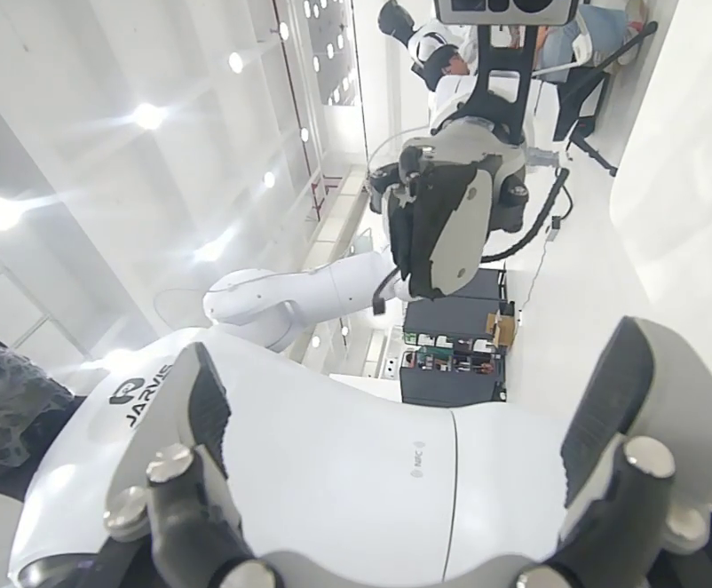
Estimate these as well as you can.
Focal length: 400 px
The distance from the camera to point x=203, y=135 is 5.3 m.
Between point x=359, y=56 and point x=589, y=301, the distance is 5.7 m.
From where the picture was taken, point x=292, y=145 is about 6.8 m away.
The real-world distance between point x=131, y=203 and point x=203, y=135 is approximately 1.3 m.
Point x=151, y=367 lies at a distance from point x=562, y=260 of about 3.2 m.
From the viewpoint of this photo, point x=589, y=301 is 2.3 m away.
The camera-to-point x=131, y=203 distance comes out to 4.6 m.
